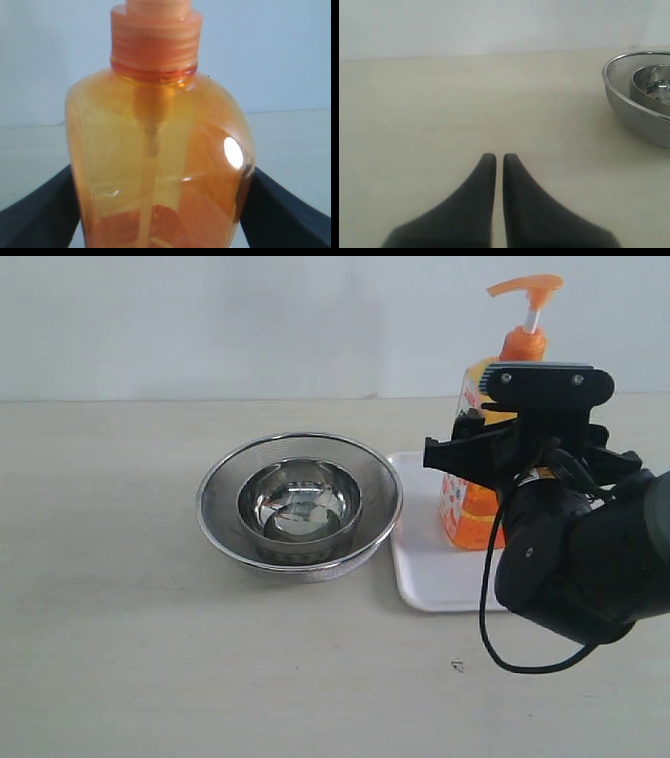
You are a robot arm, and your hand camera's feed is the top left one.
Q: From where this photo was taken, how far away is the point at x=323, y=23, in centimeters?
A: Around 41.5cm.
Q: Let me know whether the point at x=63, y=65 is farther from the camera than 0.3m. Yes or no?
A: Yes.
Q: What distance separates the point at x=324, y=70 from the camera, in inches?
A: Around 18.1in.
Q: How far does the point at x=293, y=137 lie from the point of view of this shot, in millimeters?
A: Around 420mm.
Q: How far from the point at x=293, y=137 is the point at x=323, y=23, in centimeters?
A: Around 19.0cm.
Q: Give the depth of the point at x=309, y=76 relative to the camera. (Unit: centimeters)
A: Around 46.2cm.
